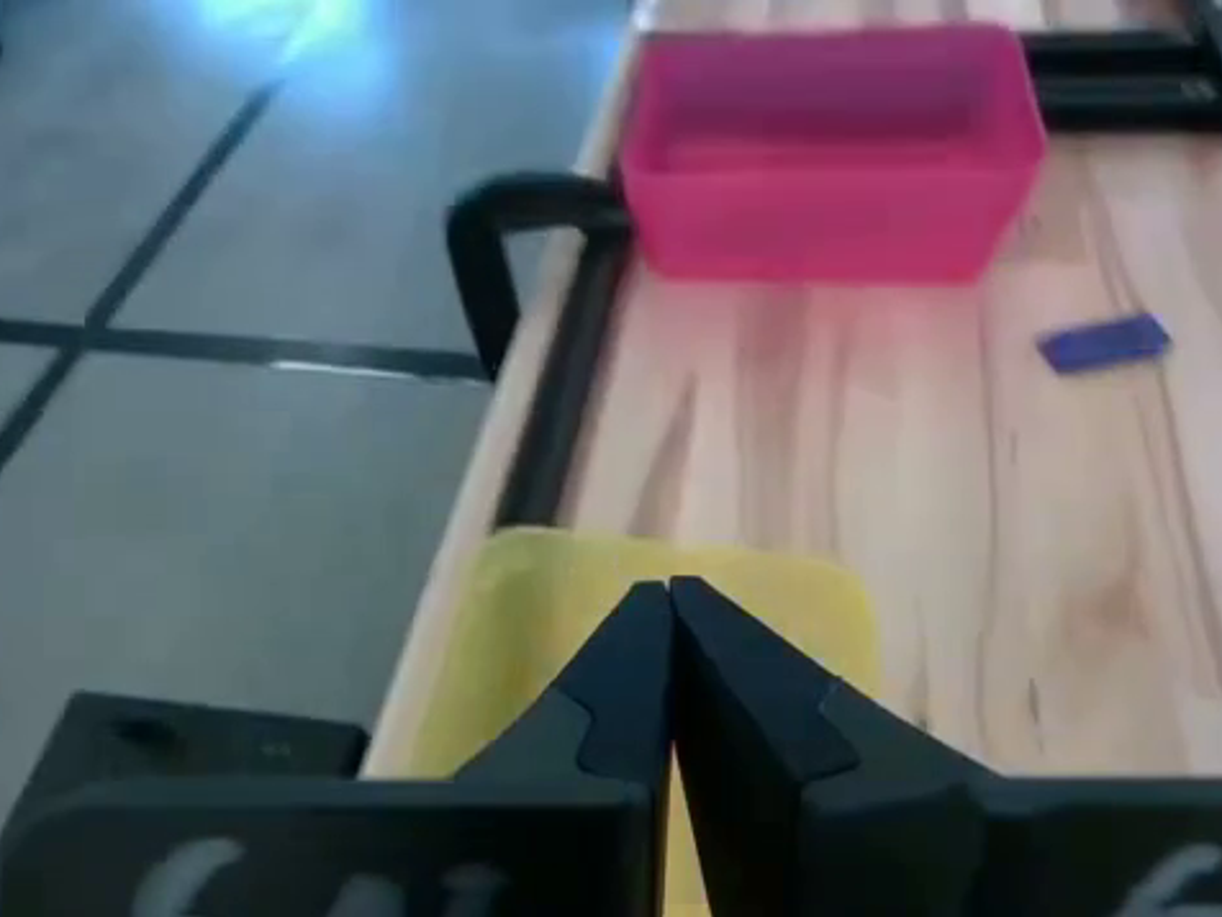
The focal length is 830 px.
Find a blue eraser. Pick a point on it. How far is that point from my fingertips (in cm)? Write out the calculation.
Where the fingertips would meet: at (663, 616), depth ≈ 11.0 cm
Blue eraser: at (1123, 342), depth ≈ 35.9 cm
Ahead = object depth - fingertip depth = 35.9 - 11.0 = 24.9 cm
Right of the fingertips ≈ 22.4 cm
Down from the fingertips ≈ -7.5 cm
Total distance = √(ahead² + right² + down²) = √(24.9² + 22.4² + (-7.5)²) = 34.3 cm
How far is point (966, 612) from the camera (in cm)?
30.4
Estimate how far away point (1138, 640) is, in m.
0.29
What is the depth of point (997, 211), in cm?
36.5
